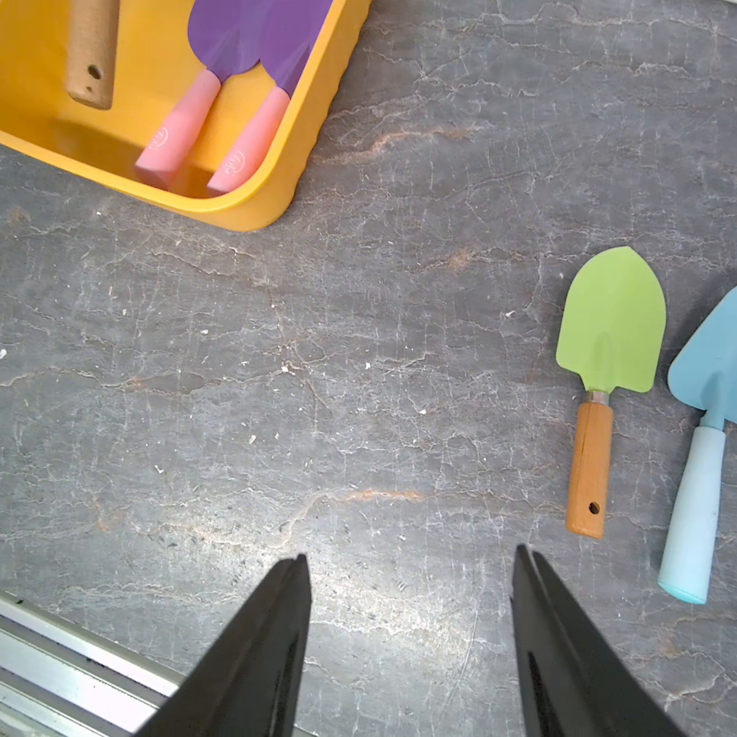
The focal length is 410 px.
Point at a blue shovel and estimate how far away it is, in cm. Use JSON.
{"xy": [725, 377], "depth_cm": 28.6}
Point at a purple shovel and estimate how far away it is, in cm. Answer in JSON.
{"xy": [283, 47], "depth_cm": 34.7}
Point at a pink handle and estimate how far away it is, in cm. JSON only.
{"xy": [160, 162], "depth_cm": 30.8}
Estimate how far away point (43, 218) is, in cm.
35.4
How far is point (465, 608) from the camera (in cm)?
28.7
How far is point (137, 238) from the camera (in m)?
0.345
